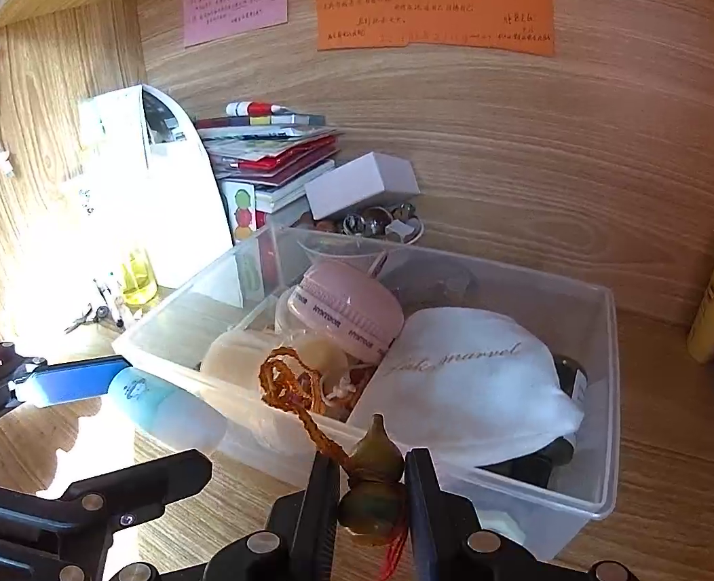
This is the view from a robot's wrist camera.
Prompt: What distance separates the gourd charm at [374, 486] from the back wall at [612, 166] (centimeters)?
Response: 31.0

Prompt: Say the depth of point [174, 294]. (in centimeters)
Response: 24.5

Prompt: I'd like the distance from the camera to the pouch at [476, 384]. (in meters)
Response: 0.177

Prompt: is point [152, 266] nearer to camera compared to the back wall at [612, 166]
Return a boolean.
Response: false

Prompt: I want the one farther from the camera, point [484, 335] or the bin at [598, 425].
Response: point [484, 335]

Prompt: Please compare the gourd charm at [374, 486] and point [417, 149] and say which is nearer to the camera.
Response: gourd charm at [374, 486]

